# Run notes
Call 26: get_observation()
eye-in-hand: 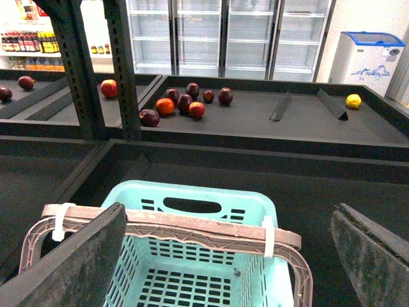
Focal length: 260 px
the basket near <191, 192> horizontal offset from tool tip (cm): left by 3
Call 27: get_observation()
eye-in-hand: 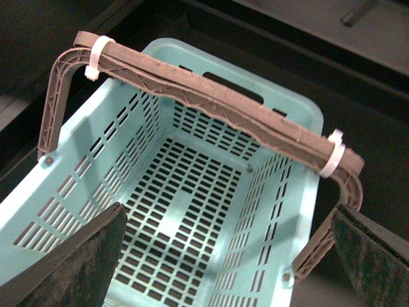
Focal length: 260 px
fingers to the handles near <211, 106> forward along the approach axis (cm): 13
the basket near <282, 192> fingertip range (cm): 27
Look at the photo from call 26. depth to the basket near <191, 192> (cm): 47
